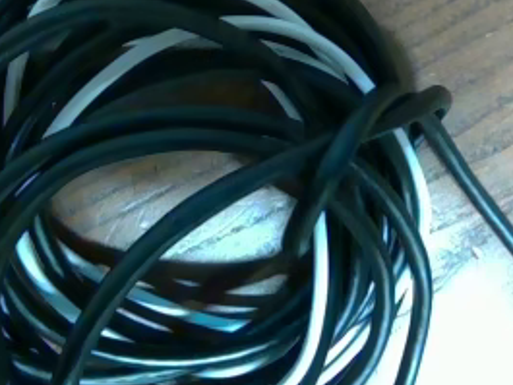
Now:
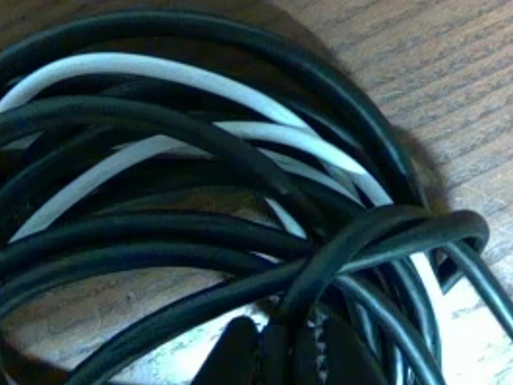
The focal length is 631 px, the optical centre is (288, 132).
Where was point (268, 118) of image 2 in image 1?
[265, 12]
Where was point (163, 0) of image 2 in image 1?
out of view
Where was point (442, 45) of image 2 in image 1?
out of view
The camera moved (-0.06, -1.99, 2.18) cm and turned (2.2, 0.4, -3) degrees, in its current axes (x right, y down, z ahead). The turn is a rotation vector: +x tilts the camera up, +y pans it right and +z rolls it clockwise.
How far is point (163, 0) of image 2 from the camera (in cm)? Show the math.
In image 1: out of view, so can't triangulate
Depth ≈ 11.5 cm
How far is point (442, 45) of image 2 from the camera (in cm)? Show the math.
In image 1: out of view, so can't triangulate
Depth ≈ 12.4 cm
